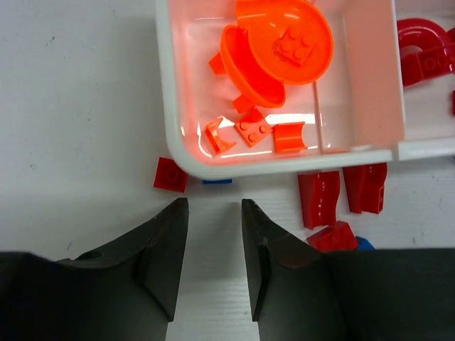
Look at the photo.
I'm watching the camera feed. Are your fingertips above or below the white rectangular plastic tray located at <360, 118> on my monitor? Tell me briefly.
The fingertips appear below the white rectangular plastic tray located at <360, 118> in the picture.
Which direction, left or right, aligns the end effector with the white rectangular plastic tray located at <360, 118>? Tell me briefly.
right
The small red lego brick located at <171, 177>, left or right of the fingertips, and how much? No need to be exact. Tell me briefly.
Roughly 1 in left for the small red lego brick located at <171, 177>.
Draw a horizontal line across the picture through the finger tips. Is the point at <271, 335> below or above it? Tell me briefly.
The point at <271, 335> appears below the finger tips in the picture.
